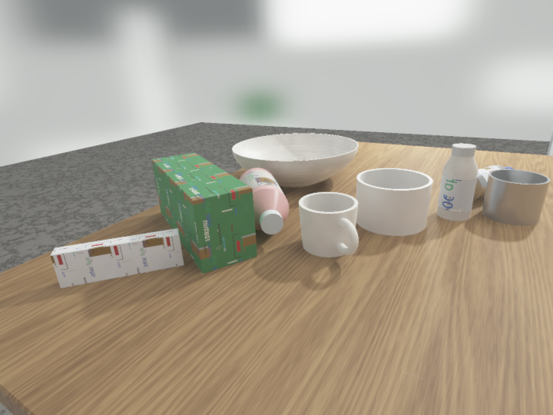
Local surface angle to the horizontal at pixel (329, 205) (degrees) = 87
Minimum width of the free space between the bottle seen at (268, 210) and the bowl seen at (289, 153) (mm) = 15
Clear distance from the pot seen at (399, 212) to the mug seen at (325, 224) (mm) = 35
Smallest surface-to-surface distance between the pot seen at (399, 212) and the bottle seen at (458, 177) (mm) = 26
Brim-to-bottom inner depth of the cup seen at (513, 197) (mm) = 58
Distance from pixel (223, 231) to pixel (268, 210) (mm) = 76
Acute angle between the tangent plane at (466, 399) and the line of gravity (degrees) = 90
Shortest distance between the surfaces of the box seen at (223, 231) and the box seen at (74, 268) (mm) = 10
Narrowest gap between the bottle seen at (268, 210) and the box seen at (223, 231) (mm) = 15
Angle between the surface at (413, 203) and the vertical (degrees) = 1
